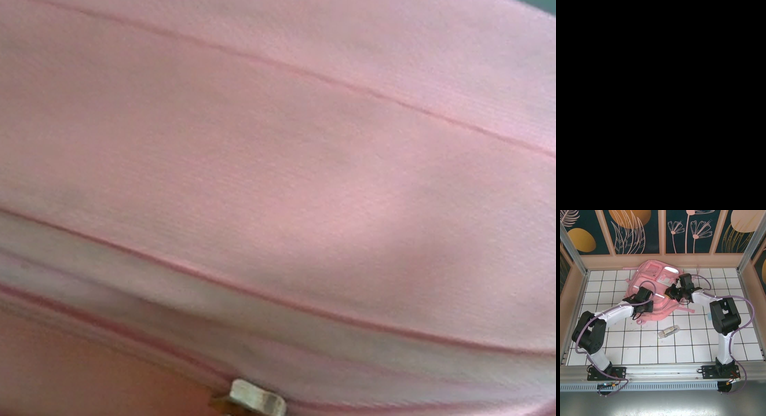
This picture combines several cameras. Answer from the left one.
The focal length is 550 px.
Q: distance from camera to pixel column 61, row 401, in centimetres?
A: Measured from the camera, pixel column 61, row 401 is 8.8 centimetres away.
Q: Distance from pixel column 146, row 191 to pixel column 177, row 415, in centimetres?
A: Pixel column 177, row 415 and pixel column 146, row 191 sit about 4.0 centimetres from each other.
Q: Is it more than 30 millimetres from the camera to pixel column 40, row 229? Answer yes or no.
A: Yes.
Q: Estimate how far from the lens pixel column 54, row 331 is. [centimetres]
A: Relative to the camera, pixel column 54, row 331 sits at a depth of 8.8 centimetres.
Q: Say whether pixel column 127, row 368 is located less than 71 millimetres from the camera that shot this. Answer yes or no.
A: No.
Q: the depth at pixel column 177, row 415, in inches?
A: The range from the camera to pixel column 177, row 415 is 3.6 inches.
